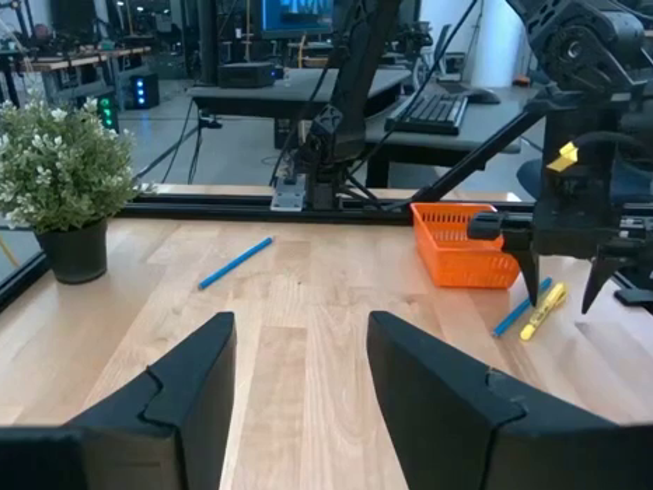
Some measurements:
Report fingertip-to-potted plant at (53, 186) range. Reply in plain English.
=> The straight-line distance between the gripper tips and the potted plant at (53, 186) is 0.43 metres.
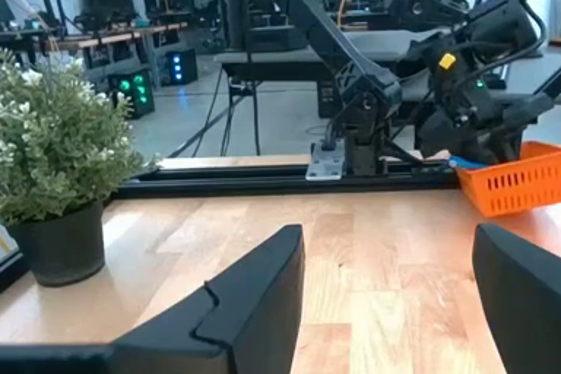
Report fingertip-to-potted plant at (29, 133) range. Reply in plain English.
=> The straight-line distance between the gripper tips and the potted plant at (29, 133) is 0.39 metres.
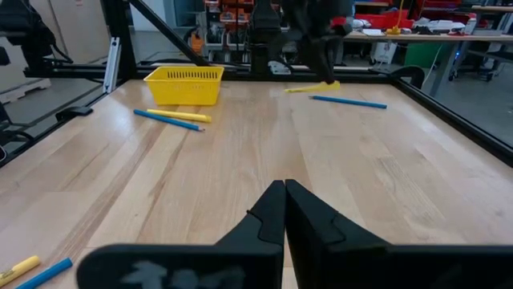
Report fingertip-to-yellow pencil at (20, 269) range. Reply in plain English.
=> The straight-line distance between the gripper tips and the yellow pencil at (20, 269) is 0.25 metres.
